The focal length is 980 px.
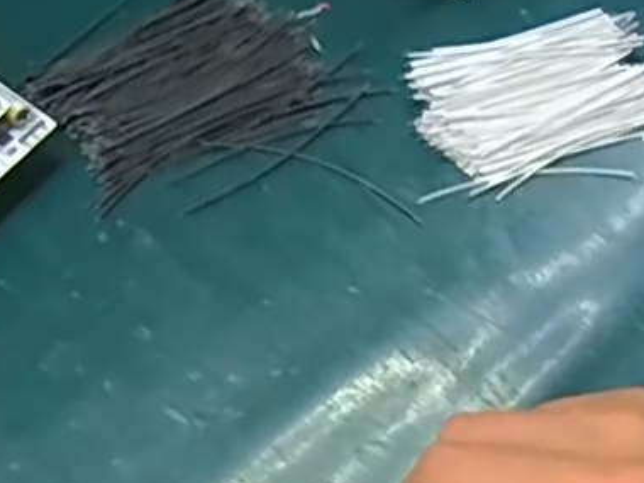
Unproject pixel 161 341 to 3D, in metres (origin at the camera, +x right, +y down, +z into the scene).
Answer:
(-0.053, 0.033, 0.333)

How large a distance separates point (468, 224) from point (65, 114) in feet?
0.498

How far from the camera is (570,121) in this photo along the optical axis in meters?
0.360

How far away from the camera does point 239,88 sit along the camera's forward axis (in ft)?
1.223

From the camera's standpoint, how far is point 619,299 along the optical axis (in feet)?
1.089

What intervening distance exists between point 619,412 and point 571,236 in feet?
0.355

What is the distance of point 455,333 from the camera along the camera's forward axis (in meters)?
0.330

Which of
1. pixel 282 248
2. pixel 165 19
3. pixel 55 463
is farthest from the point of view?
pixel 165 19

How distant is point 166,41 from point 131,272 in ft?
0.307

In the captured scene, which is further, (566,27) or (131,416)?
(566,27)

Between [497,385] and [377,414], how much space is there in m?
0.041

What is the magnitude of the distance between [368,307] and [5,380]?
0.397 feet

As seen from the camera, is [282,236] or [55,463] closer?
[55,463]

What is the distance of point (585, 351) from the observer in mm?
324

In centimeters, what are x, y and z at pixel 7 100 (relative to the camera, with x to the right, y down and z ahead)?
(-10.7, -4.8, 34.5)

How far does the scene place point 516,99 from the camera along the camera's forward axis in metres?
0.362

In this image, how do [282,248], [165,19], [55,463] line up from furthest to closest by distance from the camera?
[165,19] → [282,248] → [55,463]

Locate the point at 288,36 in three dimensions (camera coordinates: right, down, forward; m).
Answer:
(-0.013, -0.079, 0.382)

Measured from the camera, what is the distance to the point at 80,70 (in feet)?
1.224

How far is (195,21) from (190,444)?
0.164 meters

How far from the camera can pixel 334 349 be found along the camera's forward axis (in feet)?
1.082

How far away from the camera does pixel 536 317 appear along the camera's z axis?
13.00 inches

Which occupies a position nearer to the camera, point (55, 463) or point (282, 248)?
point (55, 463)
